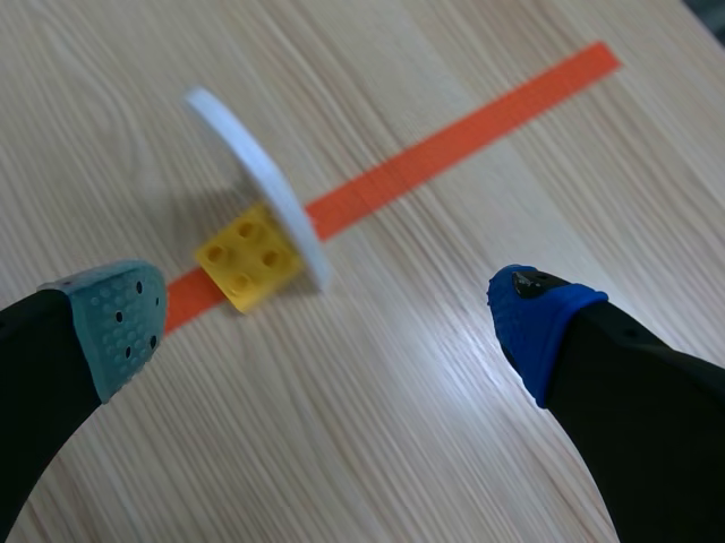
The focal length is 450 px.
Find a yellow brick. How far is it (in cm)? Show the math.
Pixel: (250, 259)
Edge pixels: (226, 227), (274, 291)
Size in pixels = √((274 − 226)² + (291 − 227)²) = 80 px
Real size ≈ 3.4 cm
Distance = focal length × real size / size in pixels = 450 × 3.4 / 80 = 19.1 cm
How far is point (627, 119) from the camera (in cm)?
24.4
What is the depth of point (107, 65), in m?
0.222
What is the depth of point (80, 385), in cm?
9.0
